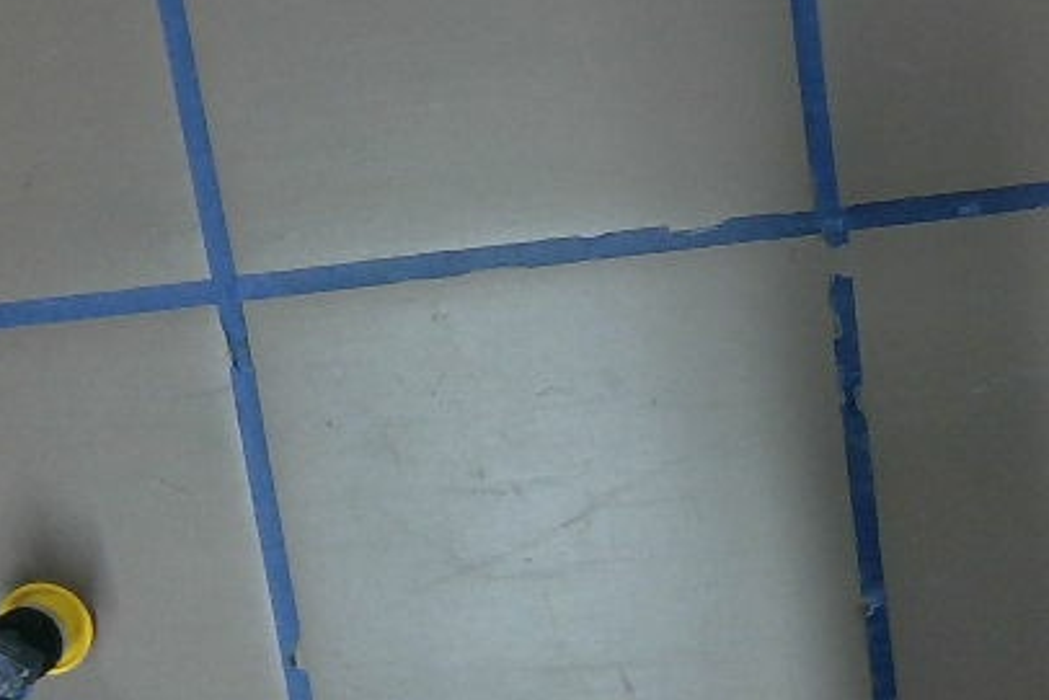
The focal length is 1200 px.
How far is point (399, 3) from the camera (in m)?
0.456
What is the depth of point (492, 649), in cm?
49.6
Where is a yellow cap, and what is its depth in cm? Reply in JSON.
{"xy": [71, 616], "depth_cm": 48.6}
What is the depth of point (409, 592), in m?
0.492
